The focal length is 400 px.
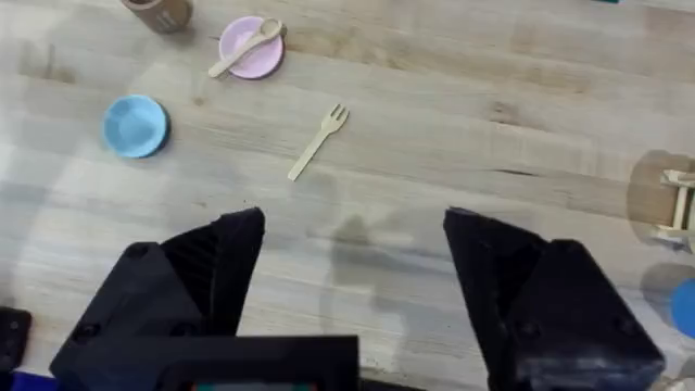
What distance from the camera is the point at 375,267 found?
481mm

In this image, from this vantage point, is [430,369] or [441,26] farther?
[441,26]

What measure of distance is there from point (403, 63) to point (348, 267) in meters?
0.263

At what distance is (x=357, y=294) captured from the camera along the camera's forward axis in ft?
1.571

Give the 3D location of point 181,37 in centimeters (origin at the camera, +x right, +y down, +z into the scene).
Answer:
(-21.8, -19.5, 50.8)

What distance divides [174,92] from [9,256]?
288mm

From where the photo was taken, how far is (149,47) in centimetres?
50.8

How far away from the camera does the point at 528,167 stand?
0.486 m

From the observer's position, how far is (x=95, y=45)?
0.510m

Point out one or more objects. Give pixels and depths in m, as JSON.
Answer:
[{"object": "spoon", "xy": [248, 49], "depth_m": 0.498}]

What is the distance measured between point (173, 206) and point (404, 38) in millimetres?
358

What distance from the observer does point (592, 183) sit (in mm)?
483

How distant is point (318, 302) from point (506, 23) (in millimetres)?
419

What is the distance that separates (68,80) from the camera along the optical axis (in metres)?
0.507

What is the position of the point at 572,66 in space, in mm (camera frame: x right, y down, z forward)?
(275, -154, 494)

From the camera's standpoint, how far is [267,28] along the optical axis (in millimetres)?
497

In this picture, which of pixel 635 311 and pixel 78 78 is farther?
pixel 78 78
